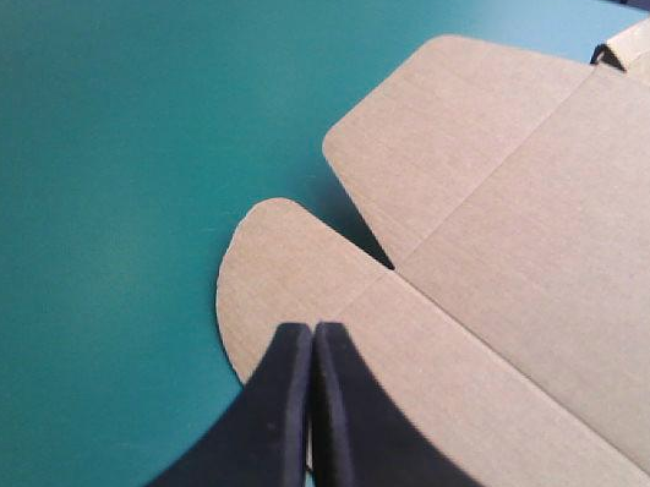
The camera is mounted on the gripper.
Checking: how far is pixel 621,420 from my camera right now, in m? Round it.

0.26 m or so.

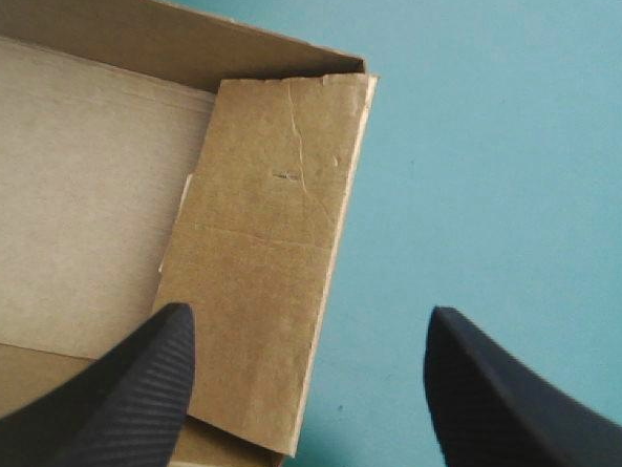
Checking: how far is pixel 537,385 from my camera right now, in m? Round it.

0.09 m or so.

